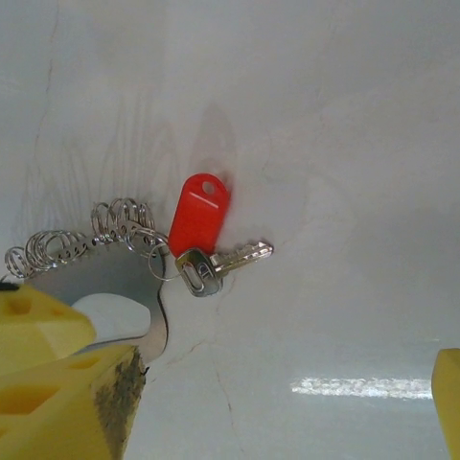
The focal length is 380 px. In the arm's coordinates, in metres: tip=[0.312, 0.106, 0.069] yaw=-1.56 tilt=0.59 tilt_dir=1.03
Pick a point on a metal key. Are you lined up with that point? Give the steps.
Metal key: at (202, 272)
Spot straight below the gripper: (362, 295)
Error right in the image ≈ -0.075 m
Error up in the image ≈ -0.001 m
Image right, in the arm's axes = (cos(yaw), sin(yaw)) = (cos(-1.56), sin(-1.56)) = (0.011, -1.000)
Image up, in the arm's axes = (-sin(yaw), cos(yaw)) = (1.000, 0.011)
Move = error right * image right + error up * image up = -0.075 * (0.011, -1.000) + (-0.001) * (1.000, 0.011) = (-0.002, 0.075) m
Goal = tip + move = (0.312, 0.106) + (-0.002, 0.075) = (0.310, 0.181) m
Distance to move = sqrt((-0.002)^2 + 0.075^2) = 0.075 m
Lined up (within 0.02 m)? 0.075 >= 0.02, so no
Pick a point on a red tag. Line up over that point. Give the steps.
Red tag: at (204, 195)
Spot straight below the gripper: (362, 295)
Error right in the image ≈ -0.069 m
Error up in the image ≈ 0.036 m
Image right, in the arm's axes = (cos(yaw), sin(yaw)) = (cos(-1.56), sin(-1.56)) = (0.011, -1.000)
Image up, in the arm's axes = (-sin(yaw), cos(yaw)) = (1.000, 0.011)
Move = error right * image right + error up * image up = -0.069 * (0.011, -1.000) + 0.036 * (1.000, 0.011) = (0.035, 0.069) m
Goal = tip + move = (0.312, 0.106) + (0.035, 0.069) = (0.347, 0.175) m
Distance to move = sqrt(0.035^2 + 0.069^2) = 0.077 m
Lined up already (within 0.02 m)? 0.077 >= 0.02, so no
